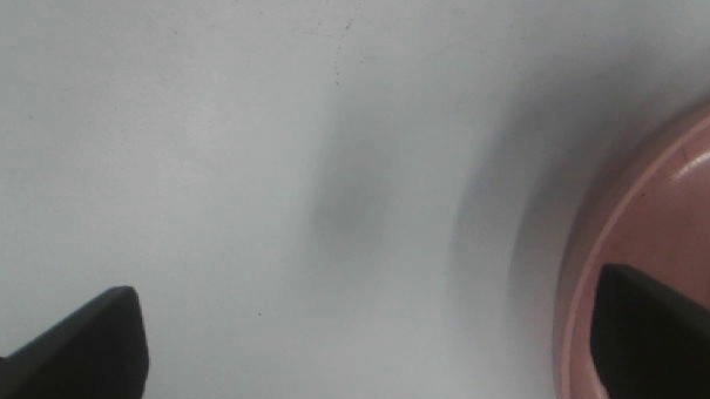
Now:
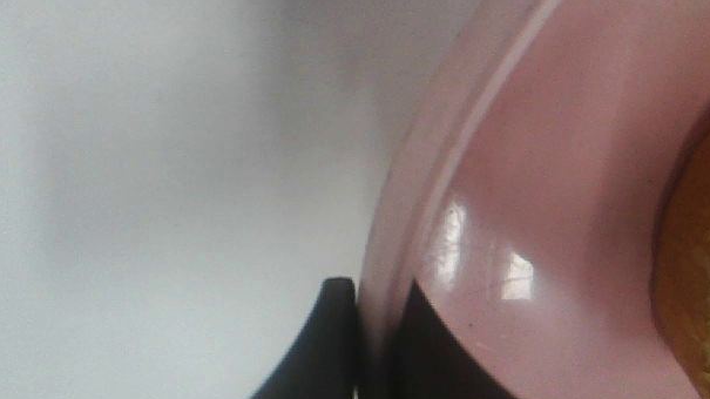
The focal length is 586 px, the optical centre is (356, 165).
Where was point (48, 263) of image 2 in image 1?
[346, 294]
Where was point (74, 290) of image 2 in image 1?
[356, 317]
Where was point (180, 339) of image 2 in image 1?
[413, 377]
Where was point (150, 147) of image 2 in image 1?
[424, 229]
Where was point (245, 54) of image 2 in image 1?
[498, 177]
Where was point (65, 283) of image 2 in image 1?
[351, 311]
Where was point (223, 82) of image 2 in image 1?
[479, 194]
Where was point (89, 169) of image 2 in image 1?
[385, 236]
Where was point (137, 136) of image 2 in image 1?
[418, 220]
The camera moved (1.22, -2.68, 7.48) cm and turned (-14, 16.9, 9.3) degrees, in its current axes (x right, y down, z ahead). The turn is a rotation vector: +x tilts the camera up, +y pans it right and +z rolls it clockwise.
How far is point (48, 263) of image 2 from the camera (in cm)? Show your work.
Match in image 1: (346, 294)
Lens distortion: small
Without the rotation = (346, 294) rotated by (14, -16.9, -9.3) degrees = (180, 165)
Disparity in x = 180 - 48 = 132 px
Pixels from centre = 180 - 356 = -176 px
Depth = (focal length · move right - pixels from centre · move ahead) / disparity = (586 · 1.22 - (-176) · 7.48) / 132 = (714.92 - (-1316.48)) / 132 = 2031.4 / 132 = 15.4 cm
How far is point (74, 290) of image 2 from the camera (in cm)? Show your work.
Match in image 1: (356, 317)
Lens distortion: small
Without the rotation = (356, 317) rotated by (14, -16.9, -9.3) degrees = (194, 185)
Disparity in x = 194 - 74 = 120 px
Pixels from centre = 194 - 356 = -162 px
Depth = (focal length · move right - pixels from centre · move ahead) / disparity = (586 · 1.22 - (-162) · 7.48) / 120 = (714.92 - (-1211.76)) / 120 = 1926.68 / 120 = 16.1 cm
